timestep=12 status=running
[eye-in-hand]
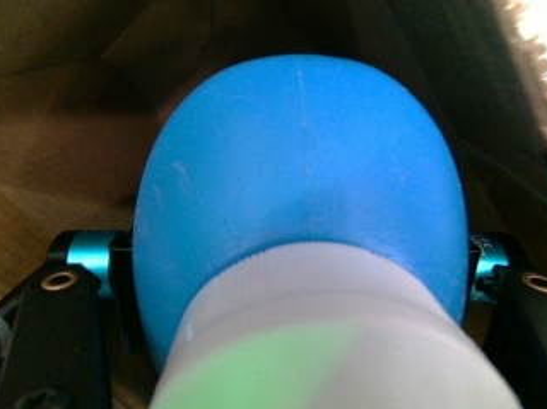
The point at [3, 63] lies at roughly 10.6 centimetres from the camera.
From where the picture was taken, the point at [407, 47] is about 8.1 centimetres away.
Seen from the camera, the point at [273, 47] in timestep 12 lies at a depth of 20.9 centimetres.
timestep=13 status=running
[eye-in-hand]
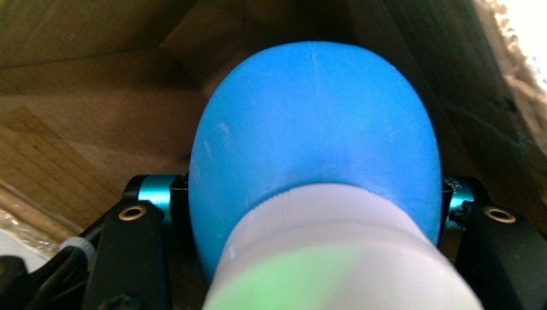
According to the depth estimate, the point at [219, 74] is 21.3 centimetres from the camera.
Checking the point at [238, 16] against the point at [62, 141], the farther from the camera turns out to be the point at [238, 16].
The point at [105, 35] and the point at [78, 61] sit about 1.6 centimetres from each other.
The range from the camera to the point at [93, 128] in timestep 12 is 14.3 centimetres.
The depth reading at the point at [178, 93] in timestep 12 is 21.3 centimetres.
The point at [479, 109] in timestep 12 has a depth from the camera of 7.5 centimetres.
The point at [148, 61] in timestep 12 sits 20.5 centimetres from the camera.
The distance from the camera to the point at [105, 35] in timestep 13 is 11.8 centimetres.
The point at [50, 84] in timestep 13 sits 9.3 centimetres from the camera.
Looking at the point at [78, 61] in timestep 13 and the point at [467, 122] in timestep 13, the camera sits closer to the point at [467, 122] in timestep 13.
